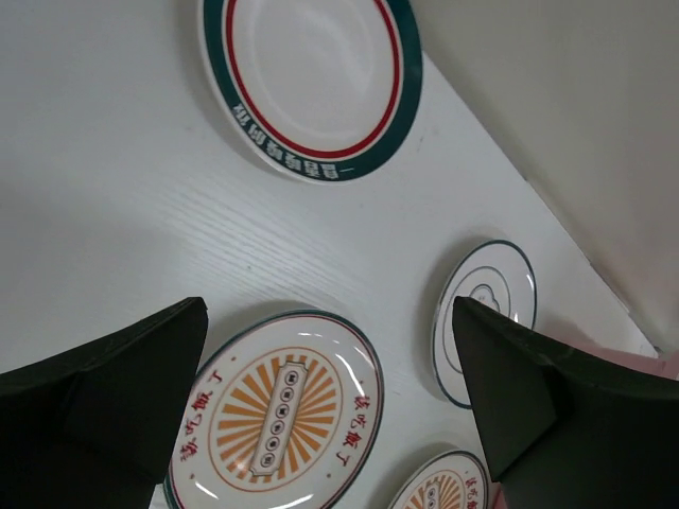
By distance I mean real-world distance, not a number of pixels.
line length the spot at (638, 477) to the spot at (241, 405): 0.266 m
further back: the spot at (638, 477) or the spot at (241, 405): the spot at (241, 405)
the spot at (545, 22) distance from viewpoint: 0.335 m
farther target (the spot at (419, 204), the spot at (71, 65)): the spot at (419, 204)
viewer distance to the spot at (97, 458): 0.086 m
